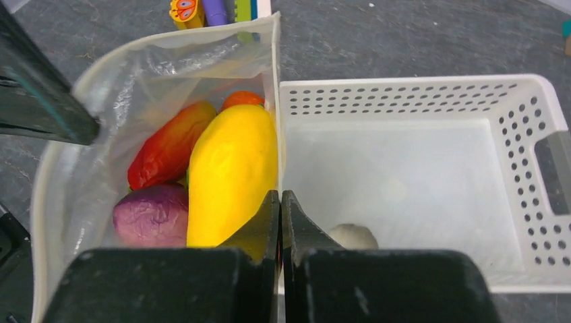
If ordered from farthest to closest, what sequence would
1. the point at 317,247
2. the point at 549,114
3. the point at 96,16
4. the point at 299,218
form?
1. the point at 96,16
2. the point at 549,114
3. the point at 299,218
4. the point at 317,247

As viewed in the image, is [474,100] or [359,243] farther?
[474,100]

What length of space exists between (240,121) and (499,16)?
449mm

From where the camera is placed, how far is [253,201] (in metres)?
0.196

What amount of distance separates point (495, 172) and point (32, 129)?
17.10 inches

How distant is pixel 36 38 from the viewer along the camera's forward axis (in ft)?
1.499

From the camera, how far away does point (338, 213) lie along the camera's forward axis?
348 mm

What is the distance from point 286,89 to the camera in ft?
1.036

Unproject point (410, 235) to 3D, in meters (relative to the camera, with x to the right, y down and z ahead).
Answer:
(0.144, 0.086, 0.335)

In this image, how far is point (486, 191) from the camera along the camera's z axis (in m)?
0.346

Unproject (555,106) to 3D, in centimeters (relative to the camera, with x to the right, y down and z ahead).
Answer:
(27.0, -5.5, 29.1)

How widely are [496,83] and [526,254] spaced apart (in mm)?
188

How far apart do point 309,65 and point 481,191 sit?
0.274 meters

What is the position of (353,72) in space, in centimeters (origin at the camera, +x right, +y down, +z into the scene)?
(9.5, -12.5, 40.8)

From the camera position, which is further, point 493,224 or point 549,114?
point 493,224

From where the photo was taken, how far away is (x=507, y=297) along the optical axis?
0.314 m

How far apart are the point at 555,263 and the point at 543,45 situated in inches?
11.95

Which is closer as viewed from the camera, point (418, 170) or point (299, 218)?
point (299, 218)

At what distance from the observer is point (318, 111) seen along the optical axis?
1.177ft

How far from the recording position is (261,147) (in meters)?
0.205

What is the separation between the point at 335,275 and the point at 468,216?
1.227ft

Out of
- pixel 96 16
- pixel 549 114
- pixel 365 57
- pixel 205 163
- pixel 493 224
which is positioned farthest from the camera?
pixel 96 16

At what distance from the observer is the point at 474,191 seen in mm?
347
